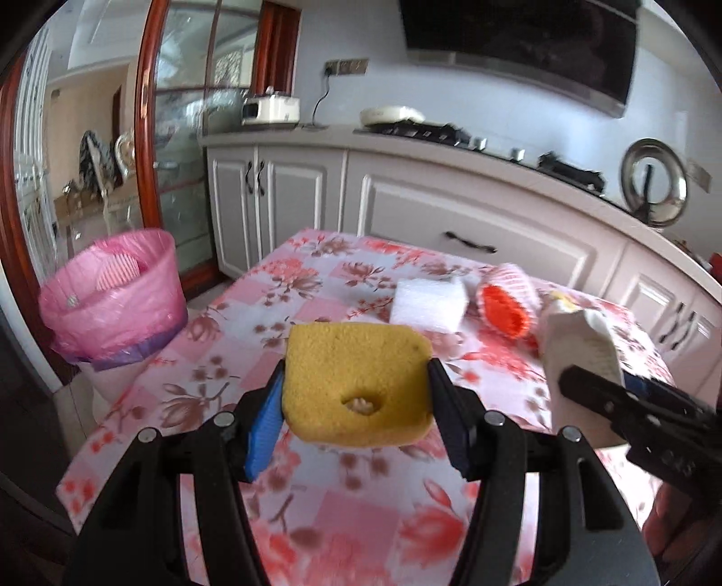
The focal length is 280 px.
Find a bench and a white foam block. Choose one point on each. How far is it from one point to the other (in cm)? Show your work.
Bench: at (315, 279), depth: about 39.8 cm
White foam block: at (428, 304), depth: about 30.6 cm
Difference across the image: about 14.5 cm
Depth difference = 39.8 - 30.6 = 9.2 cm
Straight-line distance = sqrt(difference across the image^2 + depth difference^2) = sqrt(14.5^2 + 9.2^2) = 17.2 cm
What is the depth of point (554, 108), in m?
0.689
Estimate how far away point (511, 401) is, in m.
0.239
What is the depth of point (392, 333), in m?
0.123
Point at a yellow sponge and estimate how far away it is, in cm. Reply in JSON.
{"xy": [356, 383], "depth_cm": 10.4}
